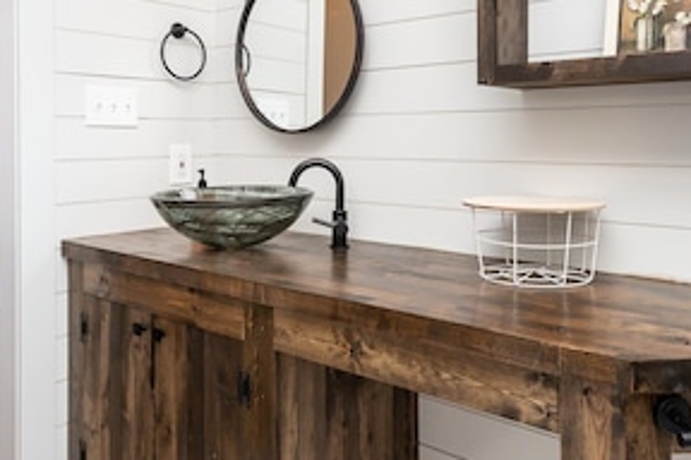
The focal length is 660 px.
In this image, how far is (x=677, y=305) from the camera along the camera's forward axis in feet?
4.23

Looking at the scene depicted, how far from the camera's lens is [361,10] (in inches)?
76.2

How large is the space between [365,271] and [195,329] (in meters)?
0.45

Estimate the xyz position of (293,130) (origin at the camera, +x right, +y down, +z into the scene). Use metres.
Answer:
(-0.16, -0.33, 2.12)

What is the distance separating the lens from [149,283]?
5.85ft

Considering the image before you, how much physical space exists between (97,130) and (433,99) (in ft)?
3.53

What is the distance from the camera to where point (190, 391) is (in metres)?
1.74

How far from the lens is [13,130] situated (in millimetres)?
1920

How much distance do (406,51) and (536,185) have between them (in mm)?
541

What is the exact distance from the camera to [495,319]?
47.5 inches

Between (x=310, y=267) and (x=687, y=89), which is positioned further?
(x=310, y=267)

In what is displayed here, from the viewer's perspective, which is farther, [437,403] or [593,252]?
[437,403]

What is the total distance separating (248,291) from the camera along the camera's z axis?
1529mm

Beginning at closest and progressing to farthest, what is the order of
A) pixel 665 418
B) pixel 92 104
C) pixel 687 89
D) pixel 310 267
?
pixel 665 418
pixel 687 89
pixel 310 267
pixel 92 104

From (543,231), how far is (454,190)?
267 mm

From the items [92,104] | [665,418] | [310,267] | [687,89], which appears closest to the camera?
[665,418]

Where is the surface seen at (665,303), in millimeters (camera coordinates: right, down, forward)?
(623, 133, 1309)

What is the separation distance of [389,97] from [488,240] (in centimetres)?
51

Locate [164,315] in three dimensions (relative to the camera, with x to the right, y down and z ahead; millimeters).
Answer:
(-459, 204, 1758)

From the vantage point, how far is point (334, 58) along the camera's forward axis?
78.1 inches

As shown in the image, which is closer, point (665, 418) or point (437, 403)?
point (665, 418)

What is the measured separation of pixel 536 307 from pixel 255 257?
2.54 feet

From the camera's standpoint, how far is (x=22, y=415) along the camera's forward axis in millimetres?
2042
